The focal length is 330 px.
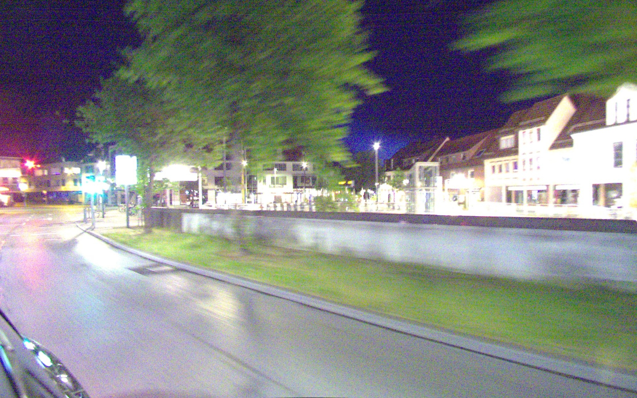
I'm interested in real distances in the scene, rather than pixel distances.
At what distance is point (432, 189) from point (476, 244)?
2686cm

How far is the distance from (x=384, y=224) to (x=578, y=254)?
3.30 meters

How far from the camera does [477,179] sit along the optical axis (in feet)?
141

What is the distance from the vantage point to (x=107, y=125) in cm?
1265

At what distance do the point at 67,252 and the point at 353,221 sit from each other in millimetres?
7724

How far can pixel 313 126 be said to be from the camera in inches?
290

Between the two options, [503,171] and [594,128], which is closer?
[594,128]

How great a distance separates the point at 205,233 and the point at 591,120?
32.8 m

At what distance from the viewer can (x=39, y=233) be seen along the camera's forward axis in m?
13.9

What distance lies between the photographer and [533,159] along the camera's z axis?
34621mm

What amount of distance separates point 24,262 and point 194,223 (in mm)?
6063

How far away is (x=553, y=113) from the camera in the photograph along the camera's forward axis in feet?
107

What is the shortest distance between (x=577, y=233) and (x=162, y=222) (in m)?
15.8

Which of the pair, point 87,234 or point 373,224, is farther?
point 87,234

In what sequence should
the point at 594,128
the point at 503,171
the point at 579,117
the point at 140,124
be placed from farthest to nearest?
the point at 503,171
the point at 579,117
the point at 594,128
the point at 140,124

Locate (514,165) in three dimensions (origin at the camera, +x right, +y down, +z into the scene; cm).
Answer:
(2270, -353, 3746)

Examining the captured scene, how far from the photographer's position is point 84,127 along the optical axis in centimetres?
1237

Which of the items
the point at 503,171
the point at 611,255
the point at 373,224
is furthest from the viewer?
the point at 503,171

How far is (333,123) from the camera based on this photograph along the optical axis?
774 centimetres

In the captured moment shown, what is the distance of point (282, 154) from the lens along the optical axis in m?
8.56

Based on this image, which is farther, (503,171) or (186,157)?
(503,171)

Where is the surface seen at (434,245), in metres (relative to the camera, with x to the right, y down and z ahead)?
(2.37, 0.90, 6.47)

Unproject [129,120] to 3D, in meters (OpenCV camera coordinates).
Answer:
(-7.28, -2.99, 13.12)
